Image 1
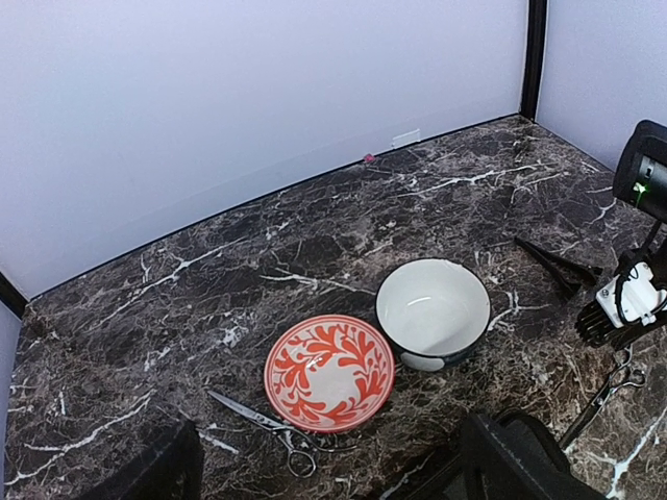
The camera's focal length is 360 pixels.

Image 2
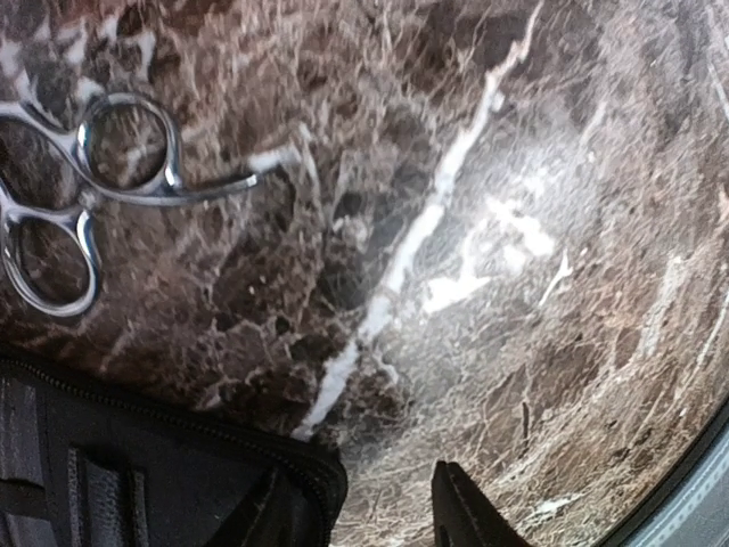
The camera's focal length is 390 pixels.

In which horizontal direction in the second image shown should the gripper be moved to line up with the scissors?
left
